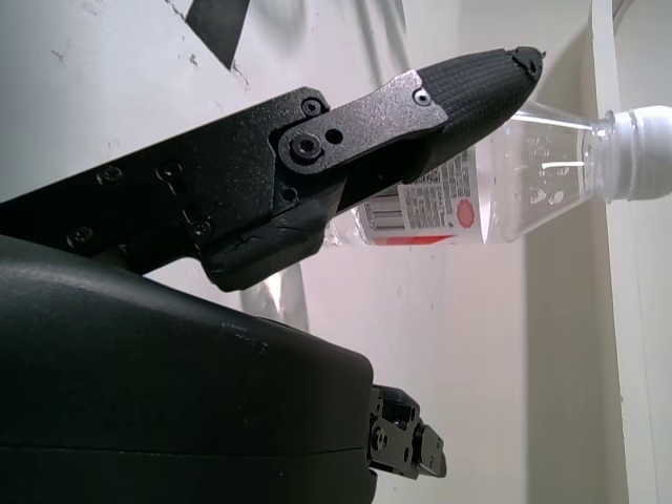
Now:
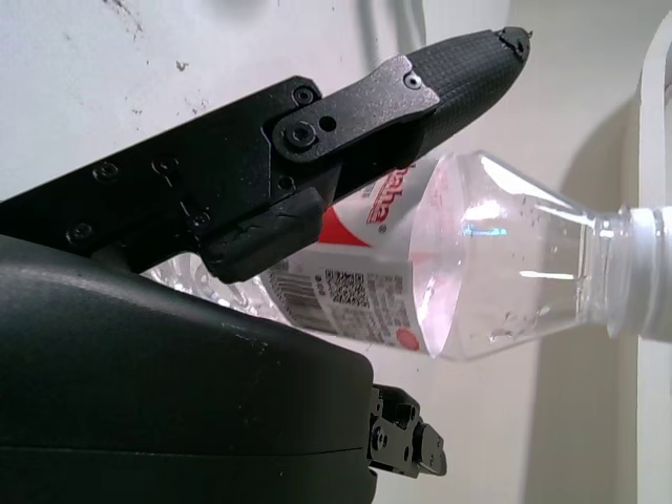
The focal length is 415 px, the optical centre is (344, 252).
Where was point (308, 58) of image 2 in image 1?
[334, 71]
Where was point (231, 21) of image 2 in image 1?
[289, 60]
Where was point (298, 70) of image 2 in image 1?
[330, 84]
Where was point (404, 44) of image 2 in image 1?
[391, 33]
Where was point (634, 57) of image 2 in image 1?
out of view
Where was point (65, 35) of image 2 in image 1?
[216, 107]
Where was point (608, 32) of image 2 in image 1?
out of view
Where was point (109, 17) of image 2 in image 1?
[233, 85]
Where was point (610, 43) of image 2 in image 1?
out of view
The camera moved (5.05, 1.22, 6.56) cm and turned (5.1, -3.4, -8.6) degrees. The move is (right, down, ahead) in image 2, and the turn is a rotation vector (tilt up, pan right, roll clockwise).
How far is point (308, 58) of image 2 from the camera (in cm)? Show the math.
Match in image 1: (334, 71)
Lens distortion: small
Without the rotation = (334, 71) rotated by (-5.1, 3.4, 8.6) degrees = (382, 115)
Shift in x = 382 - 308 = 74 px
Pixels from centre = 382 - 344 = 38 px
Depth = (focal length * move right - pixels from centre * move ahead) / shift = (415 * 5.05 - 38 * 6.56) / 74 = (2095.75 - 249.28) / 74 = 1846.47 / 74 = 25.0 cm
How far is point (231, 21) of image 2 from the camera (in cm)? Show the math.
Match in image 1: (289, 60)
Lens distortion: small
Without the rotation = (289, 60) rotated by (-5.1, 3.4, 8.6) degrees = (341, 100)
Shift in x = 341 - 231 = 110 px
Pixels from centre = 341 - 344 = -3 px
Depth = (focal length * move right - pixels from centre * move ahead) / shift = (415 * 5.05 - (-3) * 6.56) / 110 = (2095.75 - (-19.68)) / 110 = 2115.43 / 110 = 19.2 cm
